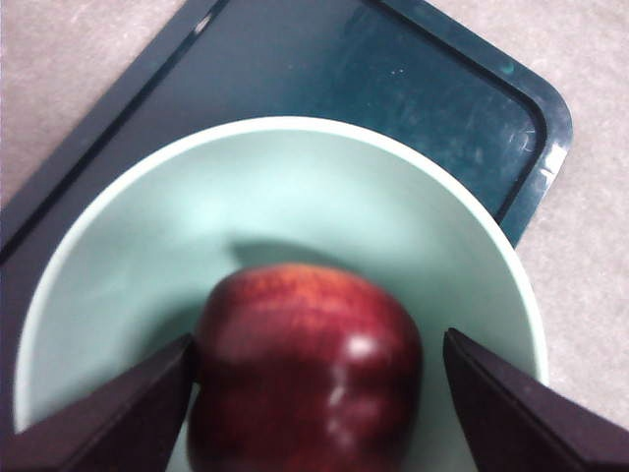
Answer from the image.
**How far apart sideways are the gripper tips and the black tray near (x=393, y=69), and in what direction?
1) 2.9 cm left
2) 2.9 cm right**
2

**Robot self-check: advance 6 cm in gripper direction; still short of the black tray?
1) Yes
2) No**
1

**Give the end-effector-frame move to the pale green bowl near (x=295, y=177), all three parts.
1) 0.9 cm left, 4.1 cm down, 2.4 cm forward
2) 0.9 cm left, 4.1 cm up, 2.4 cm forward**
2

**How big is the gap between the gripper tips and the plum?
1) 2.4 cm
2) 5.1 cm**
1

